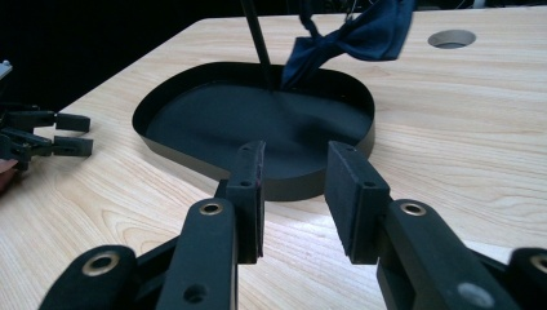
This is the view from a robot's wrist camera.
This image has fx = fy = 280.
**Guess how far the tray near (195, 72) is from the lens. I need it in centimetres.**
About 40.0 cm.

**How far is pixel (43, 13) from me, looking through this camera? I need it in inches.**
I'd say 32.7 in.

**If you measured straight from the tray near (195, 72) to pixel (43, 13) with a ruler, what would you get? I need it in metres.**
roughly 0.779 m

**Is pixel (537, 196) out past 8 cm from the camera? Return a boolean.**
True

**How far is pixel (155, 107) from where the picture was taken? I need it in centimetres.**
Roughly 38.4 cm.

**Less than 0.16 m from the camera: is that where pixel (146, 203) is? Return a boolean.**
False

